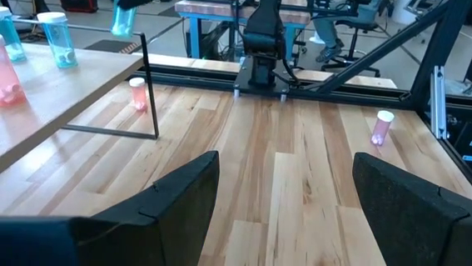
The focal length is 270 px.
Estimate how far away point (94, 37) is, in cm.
326.9
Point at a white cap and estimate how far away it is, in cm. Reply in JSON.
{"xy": [52, 17], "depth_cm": 31.1}
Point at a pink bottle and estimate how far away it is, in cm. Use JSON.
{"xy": [136, 82], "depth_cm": 51.6}
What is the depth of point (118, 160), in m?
0.413
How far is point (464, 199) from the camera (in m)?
0.068
